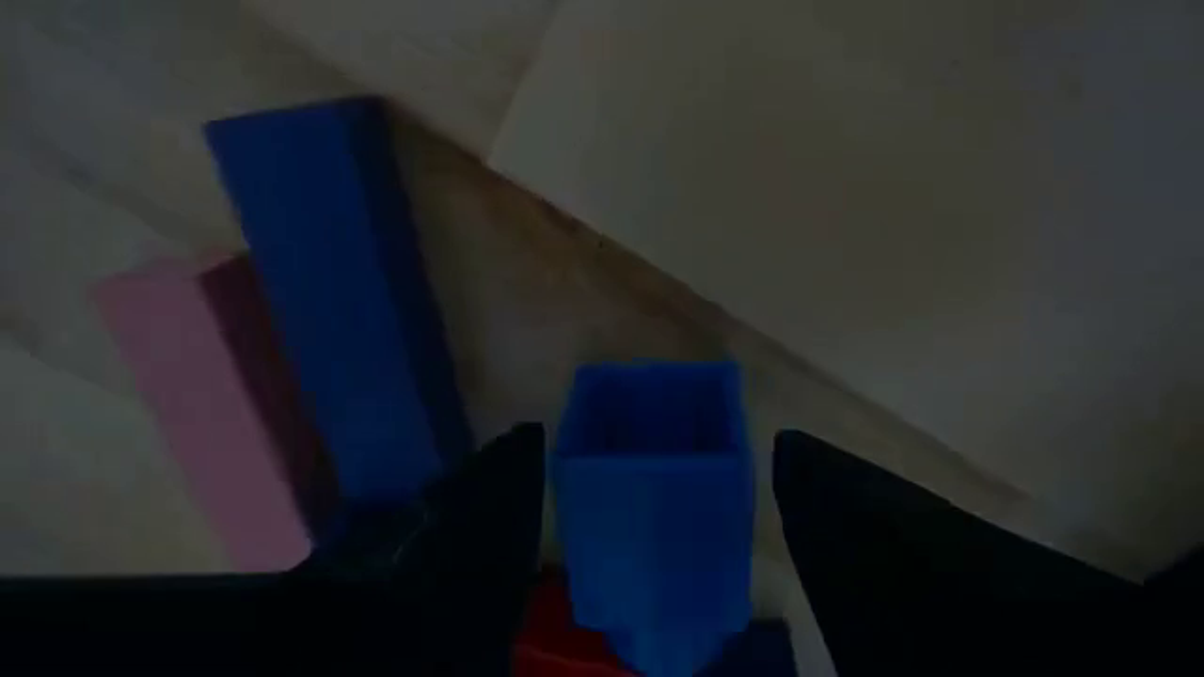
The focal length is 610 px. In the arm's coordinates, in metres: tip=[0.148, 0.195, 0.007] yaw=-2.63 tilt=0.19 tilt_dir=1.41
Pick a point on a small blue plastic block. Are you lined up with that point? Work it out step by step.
Small blue plastic block: pixel (648, 478)
Going straight down, the gripper lands at: (667, 444)
Error right in the picture ≈ -0.003 m
Error up in the picture ≈ 0.001 m
Picture right, in the arm's axes = (cos(yaw), sin(yaw)) = (cos(-2.63), sin(-2.63)) = (-0.872, -0.490)
Picture up, in the arm's axes = (-sin(yaw), cos(yaw)) = (0.490, -0.872)
Move = error right · picture right + error up · picture up = -0.003 · (-0.872, -0.490) + 0.001 · (0.490, -0.872) = (0.003, 0.001) m
Target = tip + move = (0.148, 0.195) + (0.003, 0.001) = (0.151, 0.196) m
Distance to move = √(0.003² + 0.001²) = 0.003 m
Lined up (within 0.02 m)? 0.003 < 0.02, so yes
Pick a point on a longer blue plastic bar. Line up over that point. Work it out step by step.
Longer blue plastic bar: pixel (339, 299)
Going straight down, the gripper lands at: (667, 444)
Error right in the picture ≈ -0.057 m
Error up in the picture ≈ 0.024 m
Picture right, in the arm's axes = (cos(yaw), sin(yaw)) = (cos(-2.63), sin(-2.63)) = (-0.872, -0.490)
Picture up, in the arm's axes = (-sin(yaw), cos(yaw)) = (0.490, -0.872)
Move = error right · picture right + error up · picture up = -0.057 · (-0.872, -0.490) + 0.024 · (0.490, -0.872) = (0.061, 0.007) m
Target = tip + move = (0.148, 0.195) + (0.061, 0.007) = (0.209, 0.202) m
Distance to move = √(0.061² + 0.007²) = 0.061 m
Already lined up (within 0.02 m)? 0.061 ≥ 0.02, so no
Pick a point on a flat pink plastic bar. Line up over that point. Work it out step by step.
Flat pink plastic bar: pixel (189, 407)
Going straight down, the gripper lands at: (667, 444)
Error right in the picture ≈ -0.094 m
Error up in the picture ≈ 0.000 m
Picture right, in the arm's axes = (cos(yaw), sin(yaw)) = (cos(-2.63), sin(-2.63)) = (-0.872, -0.490)
Picture up, in the arm's axes = (-sin(yaw), cos(yaw)) = (0.490, -0.872)
Move = error right · picture right + error up · picture up = -0.094 · (-0.872, -0.490) + 0.000 · (0.490, -0.872) = (0.082, 0.046) m
Target = tip + move = (0.148, 0.195) + (0.082, 0.046) = (0.230, 0.241) m
Distance to move = √(0.082² + 0.046²) = 0.094 m
Already lined up (within 0.02 m)? 0.094 ≥ 0.02, so no
